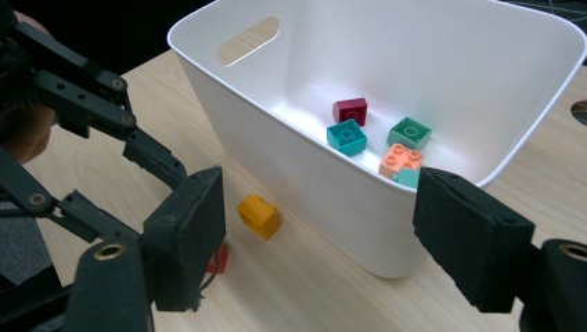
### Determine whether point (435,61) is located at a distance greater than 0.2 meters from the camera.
yes

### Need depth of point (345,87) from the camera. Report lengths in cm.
The depth is 37.3 centimeters.

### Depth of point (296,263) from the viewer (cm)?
26.6 centimeters or so.

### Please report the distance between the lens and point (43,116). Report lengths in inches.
Looks like 7.1 inches.

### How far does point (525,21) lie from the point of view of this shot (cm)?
Estimated at 20.5 centimeters.

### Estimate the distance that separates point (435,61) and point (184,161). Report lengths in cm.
The distance is about 28.5 centimeters.

